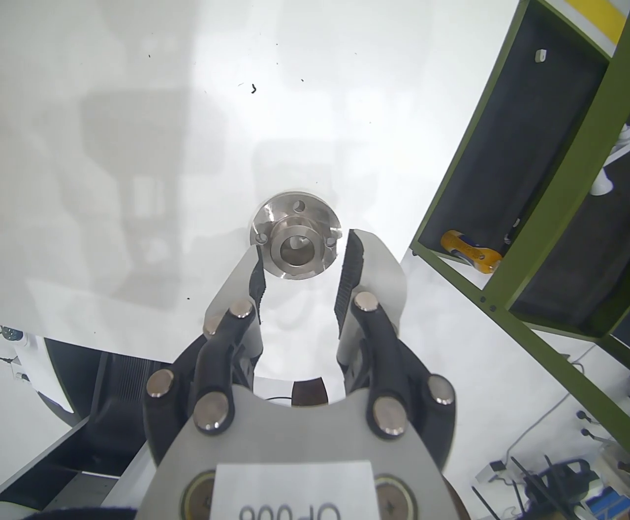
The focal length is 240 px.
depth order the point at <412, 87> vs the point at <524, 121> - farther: point at <524, 121>
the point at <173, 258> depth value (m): 0.156
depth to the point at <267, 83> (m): 0.118
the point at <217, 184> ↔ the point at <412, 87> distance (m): 0.121
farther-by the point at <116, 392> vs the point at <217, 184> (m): 0.463
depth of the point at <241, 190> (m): 0.140
